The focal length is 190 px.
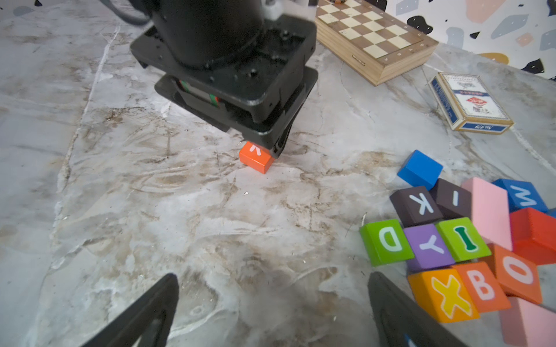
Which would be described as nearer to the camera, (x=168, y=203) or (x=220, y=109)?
(x=220, y=109)

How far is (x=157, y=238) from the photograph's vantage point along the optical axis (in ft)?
0.538

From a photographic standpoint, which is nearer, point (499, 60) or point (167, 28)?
point (167, 28)

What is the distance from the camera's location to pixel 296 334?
136 mm

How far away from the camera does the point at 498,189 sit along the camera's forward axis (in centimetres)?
18.5

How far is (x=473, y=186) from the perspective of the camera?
188 millimetres

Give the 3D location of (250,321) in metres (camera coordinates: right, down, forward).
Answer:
(-0.016, 0.099, 0.139)

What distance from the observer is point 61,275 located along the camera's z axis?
148mm

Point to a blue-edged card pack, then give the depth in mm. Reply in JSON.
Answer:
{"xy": [472, 102], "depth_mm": 244}

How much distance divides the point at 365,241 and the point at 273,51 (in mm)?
154

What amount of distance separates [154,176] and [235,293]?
129mm

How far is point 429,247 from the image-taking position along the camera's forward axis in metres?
0.156

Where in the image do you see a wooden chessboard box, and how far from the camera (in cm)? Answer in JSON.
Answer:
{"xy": [375, 42], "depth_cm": 28.5}

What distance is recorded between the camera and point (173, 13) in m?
0.085

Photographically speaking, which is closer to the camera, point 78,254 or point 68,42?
point 78,254

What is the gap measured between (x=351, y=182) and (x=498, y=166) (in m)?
0.174

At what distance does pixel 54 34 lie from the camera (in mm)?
311

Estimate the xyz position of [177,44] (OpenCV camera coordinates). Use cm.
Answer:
(-4.9, -6.1, 9.9)

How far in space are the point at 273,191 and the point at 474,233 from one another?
0.169 metres
